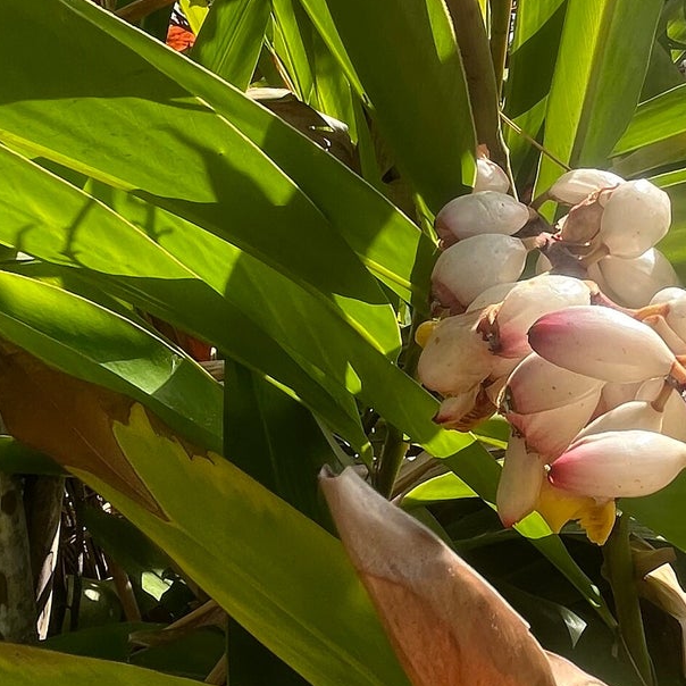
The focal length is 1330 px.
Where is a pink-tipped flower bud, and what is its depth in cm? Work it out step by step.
Position in the image: (600, 345)
Endpoints: (530, 331), (672, 359)
Size in the image = √((672 − 530)² + (359 − 331)²) = 145 px
Real size ≈ 3.3 cm
Distance from the camera = focal length × real size ÷ size in the image = 1330 × 3.3 ÷ 145 = 30.3 cm
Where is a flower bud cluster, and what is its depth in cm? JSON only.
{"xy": [616, 376], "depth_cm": 30.1}
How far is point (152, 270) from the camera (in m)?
0.46
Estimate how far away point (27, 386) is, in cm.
45.5
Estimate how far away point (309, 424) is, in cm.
50.6
